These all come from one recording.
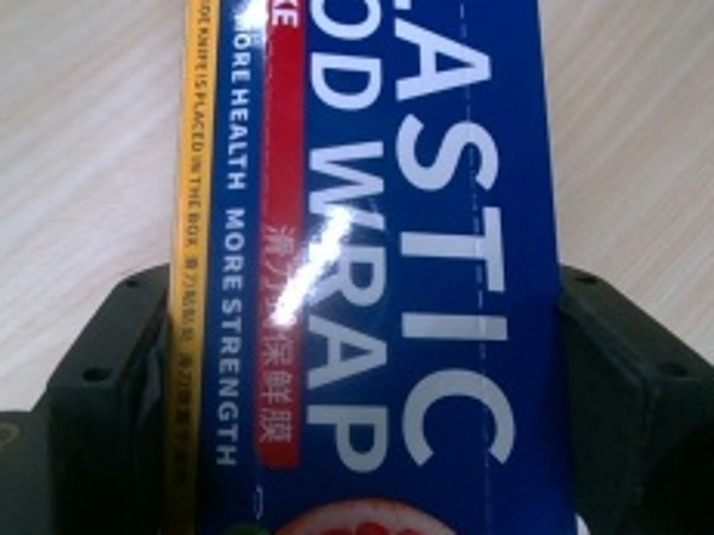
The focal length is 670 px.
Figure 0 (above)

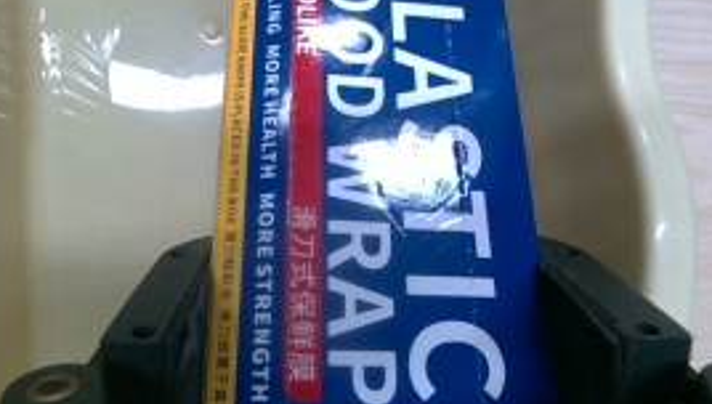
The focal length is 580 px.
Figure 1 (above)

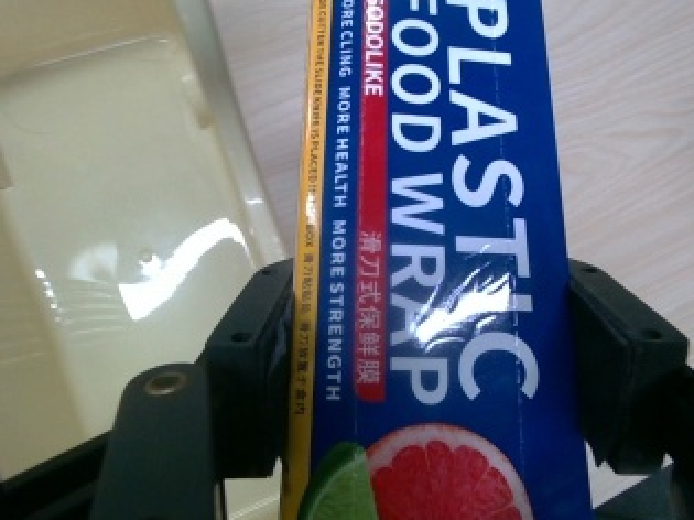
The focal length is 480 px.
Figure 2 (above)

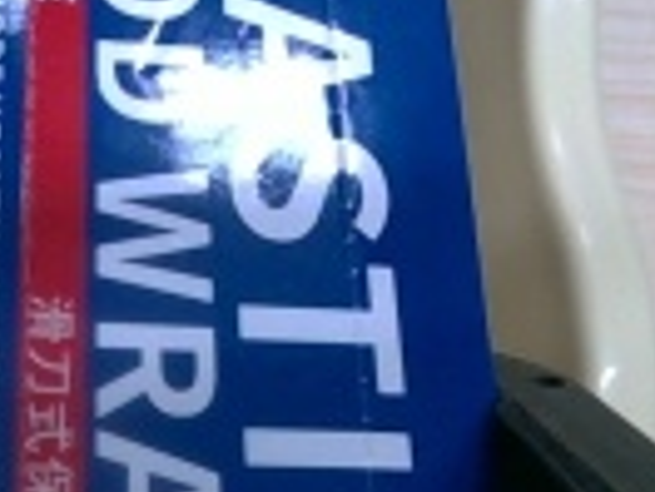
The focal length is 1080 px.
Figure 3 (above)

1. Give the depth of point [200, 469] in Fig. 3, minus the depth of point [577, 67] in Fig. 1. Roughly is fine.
-3 centimetres
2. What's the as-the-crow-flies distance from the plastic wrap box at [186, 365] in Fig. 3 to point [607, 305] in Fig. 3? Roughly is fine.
6 centimetres
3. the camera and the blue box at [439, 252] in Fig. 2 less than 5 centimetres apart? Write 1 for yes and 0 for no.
0
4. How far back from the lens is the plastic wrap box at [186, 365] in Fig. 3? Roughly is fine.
9 centimetres
